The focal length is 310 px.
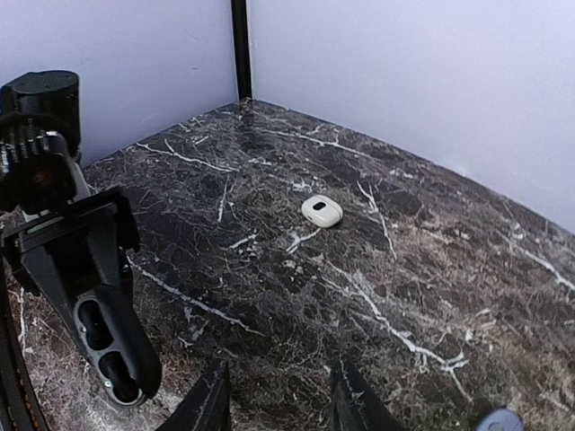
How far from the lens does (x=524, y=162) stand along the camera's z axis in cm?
43.0

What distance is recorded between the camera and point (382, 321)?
29.7cm

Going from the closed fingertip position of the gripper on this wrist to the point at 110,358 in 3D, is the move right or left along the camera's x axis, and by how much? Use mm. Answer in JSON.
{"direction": "left", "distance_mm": 84}

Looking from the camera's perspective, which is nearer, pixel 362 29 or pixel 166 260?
pixel 166 260

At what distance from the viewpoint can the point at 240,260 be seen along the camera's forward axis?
0.367 metres

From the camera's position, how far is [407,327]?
28.9 cm

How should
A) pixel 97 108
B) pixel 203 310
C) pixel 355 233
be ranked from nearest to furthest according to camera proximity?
pixel 203 310
pixel 355 233
pixel 97 108

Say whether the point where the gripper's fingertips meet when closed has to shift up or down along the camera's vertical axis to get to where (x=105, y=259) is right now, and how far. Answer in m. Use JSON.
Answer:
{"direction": "up", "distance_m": 0.026}

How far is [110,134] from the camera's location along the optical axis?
626mm

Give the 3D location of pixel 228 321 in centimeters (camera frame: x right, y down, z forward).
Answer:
(-5.2, 10.9, 30.3)

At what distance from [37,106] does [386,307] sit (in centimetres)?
36.8

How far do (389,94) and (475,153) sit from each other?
21.1 centimetres

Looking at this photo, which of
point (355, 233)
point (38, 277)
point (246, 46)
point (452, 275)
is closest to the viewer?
point (38, 277)

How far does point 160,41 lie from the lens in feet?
2.011

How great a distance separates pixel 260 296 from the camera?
32.8cm

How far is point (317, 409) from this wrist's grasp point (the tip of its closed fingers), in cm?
18.3

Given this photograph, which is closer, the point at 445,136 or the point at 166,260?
the point at 166,260

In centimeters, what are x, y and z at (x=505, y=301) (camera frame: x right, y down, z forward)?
(27.8, 10.4, 29.8)

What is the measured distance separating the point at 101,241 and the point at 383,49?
59.0 centimetres

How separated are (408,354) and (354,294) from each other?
90 mm

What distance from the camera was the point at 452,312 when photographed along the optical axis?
0.296m

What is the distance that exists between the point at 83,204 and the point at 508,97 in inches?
23.78

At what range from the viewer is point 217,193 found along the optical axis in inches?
18.65

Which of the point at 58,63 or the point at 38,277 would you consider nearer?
the point at 38,277

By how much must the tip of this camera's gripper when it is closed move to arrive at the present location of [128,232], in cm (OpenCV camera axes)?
(-11.4, -4.0, 12.2)

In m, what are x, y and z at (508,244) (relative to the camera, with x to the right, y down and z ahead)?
(0.340, 0.042, 0.367)

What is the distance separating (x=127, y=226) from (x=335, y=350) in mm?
218
